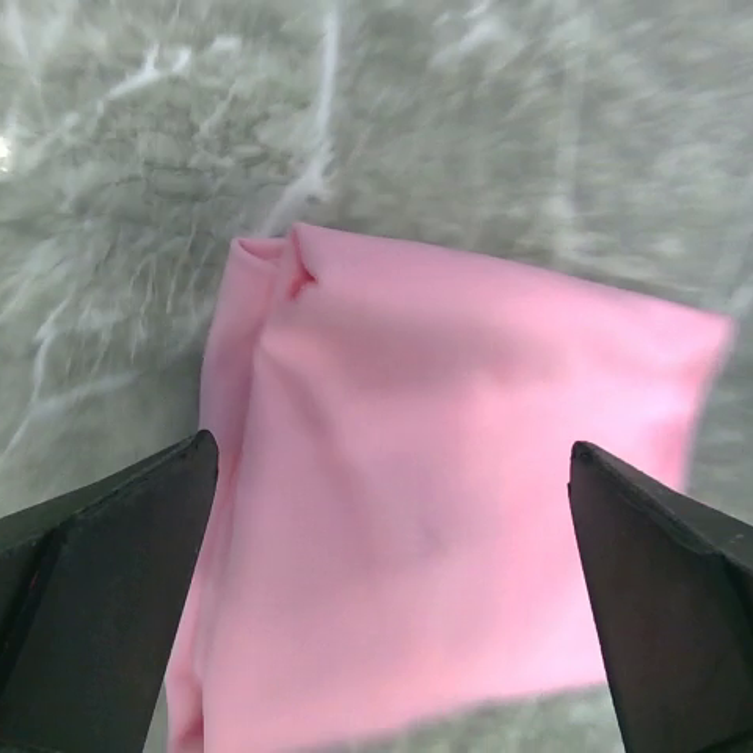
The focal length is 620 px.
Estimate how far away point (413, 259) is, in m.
0.200
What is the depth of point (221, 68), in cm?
18.3
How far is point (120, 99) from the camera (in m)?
0.172
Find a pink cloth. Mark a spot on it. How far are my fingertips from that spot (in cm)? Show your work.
Where the fingertips would meet: at (390, 453), depth ≈ 14.9 cm
Pink cloth: at (402, 391), depth ≈ 21.6 cm
Ahead = object depth - fingertip depth = 21.6 - 14.9 = 6.7 cm
Right of the fingertips ≈ 0.1 cm
Down from the fingertips ≈ -1.4 cm
Straight-line distance = √(ahead² + right² + down²) = √(6.7² + 0.1² + (-1.4)²) = 6.8 cm
